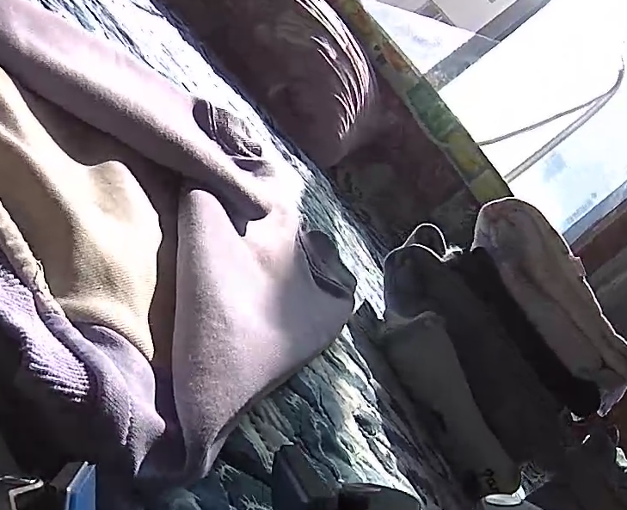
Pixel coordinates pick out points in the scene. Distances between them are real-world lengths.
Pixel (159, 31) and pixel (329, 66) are 67.1 centimeters apart.
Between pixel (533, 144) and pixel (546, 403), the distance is 145.3 centimeters.
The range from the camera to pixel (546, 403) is 58.2 centimeters.
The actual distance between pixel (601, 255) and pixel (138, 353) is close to 197.0 centimeters.
